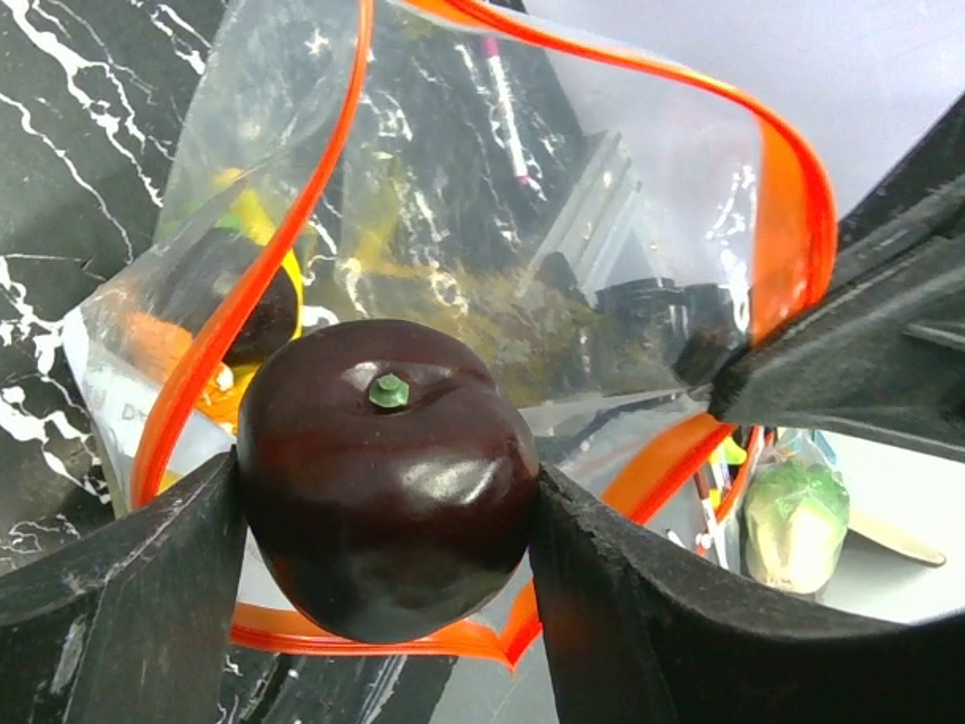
The breadth of the dark maroon round fruit at (x=385, y=468) is about 5.5 cm.
